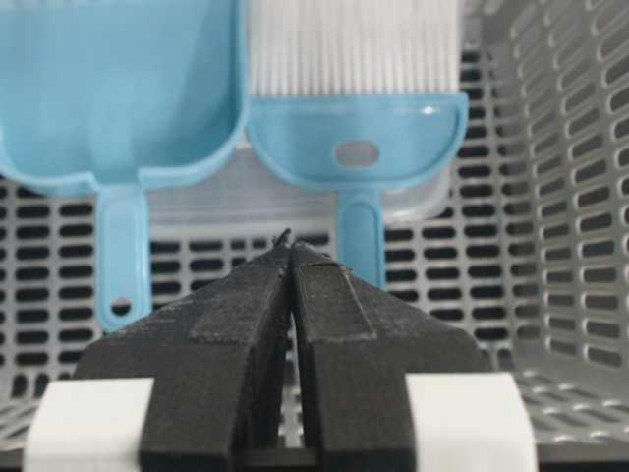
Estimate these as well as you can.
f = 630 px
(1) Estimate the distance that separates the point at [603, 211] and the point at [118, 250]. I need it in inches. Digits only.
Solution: 10
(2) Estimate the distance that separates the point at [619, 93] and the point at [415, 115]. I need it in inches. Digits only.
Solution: 4
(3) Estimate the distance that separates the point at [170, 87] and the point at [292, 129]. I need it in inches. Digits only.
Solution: 3
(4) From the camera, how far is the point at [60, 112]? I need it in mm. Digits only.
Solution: 353
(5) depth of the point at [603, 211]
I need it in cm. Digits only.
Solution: 34
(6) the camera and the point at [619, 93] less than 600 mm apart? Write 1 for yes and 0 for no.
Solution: 1
